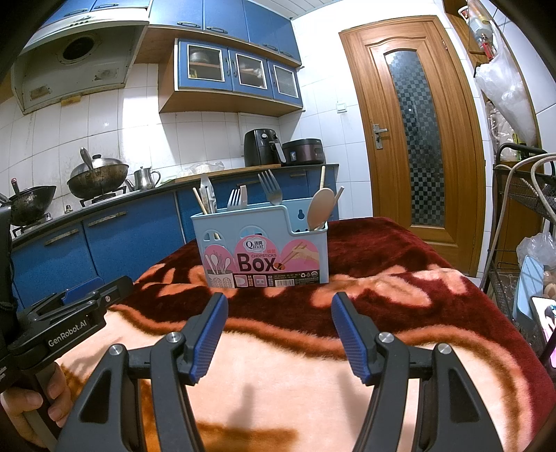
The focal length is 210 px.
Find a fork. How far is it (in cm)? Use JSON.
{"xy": [269, 182], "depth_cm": 30.7}
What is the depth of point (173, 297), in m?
0.280
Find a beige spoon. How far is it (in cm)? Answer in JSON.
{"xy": [323, 201], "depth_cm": 23.0}
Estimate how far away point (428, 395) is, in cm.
4.8
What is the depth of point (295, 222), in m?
0.319
